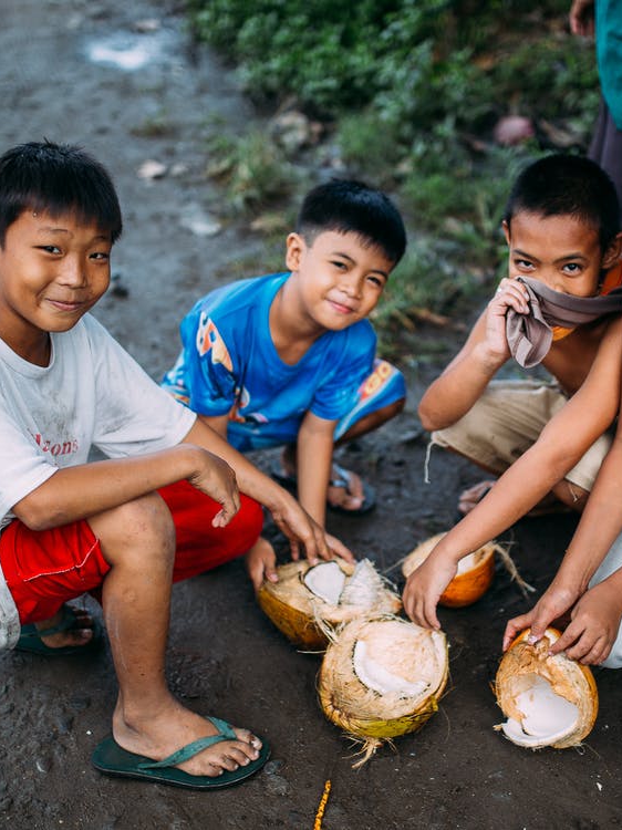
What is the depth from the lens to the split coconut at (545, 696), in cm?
216.0
